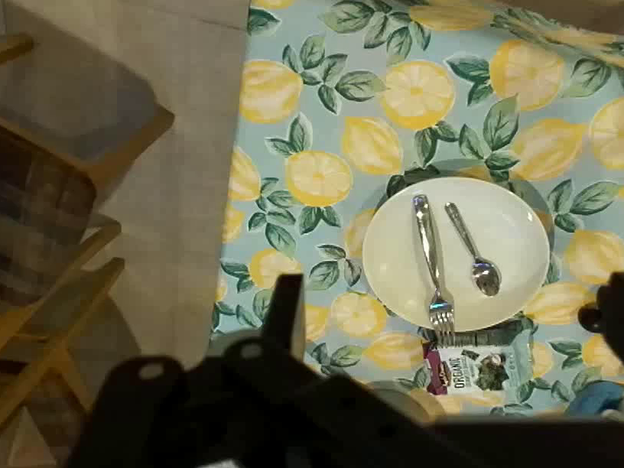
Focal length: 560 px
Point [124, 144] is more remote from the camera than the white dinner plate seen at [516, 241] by 2 ft.
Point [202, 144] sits 5 ft from the camera.
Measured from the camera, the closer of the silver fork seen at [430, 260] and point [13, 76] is the silver fork seen at [430, 260].
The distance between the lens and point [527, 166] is 2 ft.
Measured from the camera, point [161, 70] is 5 ft away.
